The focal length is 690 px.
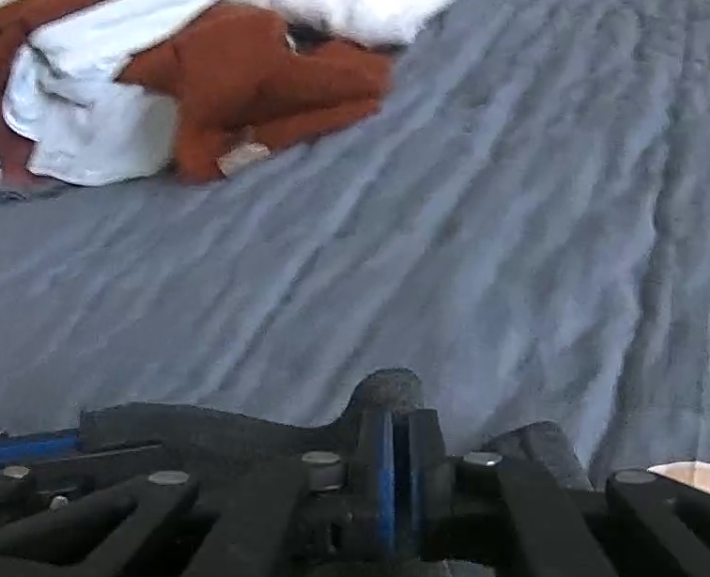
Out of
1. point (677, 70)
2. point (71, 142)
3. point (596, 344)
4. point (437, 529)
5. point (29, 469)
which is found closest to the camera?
point (437, 529)

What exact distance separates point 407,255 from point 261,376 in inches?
3.53

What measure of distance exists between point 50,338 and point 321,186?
0.173m

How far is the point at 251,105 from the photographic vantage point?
0.438 metres

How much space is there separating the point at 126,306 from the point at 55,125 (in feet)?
0.873

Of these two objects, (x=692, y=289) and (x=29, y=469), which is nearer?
(x=29, y=469)

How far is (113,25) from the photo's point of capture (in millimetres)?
533

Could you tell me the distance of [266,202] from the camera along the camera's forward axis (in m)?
0.394

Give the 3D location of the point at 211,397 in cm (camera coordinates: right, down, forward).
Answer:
(-5.9, 4.5, 28.2)

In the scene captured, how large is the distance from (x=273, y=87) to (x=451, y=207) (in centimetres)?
16.4

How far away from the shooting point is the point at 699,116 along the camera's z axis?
0.357m

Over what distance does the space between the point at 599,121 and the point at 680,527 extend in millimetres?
350

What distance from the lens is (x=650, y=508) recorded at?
0.247 feet

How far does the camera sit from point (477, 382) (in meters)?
0.250

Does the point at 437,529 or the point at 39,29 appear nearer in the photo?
the point at 437,529

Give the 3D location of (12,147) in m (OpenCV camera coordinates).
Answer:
(-0.304, -0.121, 0.556)

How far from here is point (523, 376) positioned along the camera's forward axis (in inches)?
9.73

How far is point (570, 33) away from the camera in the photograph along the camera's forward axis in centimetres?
49.3

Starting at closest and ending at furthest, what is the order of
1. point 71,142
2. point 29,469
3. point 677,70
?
point 29,469, point 677,70, point 71,142

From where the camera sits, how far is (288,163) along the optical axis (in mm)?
428

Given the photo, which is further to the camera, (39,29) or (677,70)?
(39,29)

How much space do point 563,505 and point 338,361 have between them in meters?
0.202

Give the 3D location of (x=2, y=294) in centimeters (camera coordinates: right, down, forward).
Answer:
(-22.0, 0.5, 39.7)
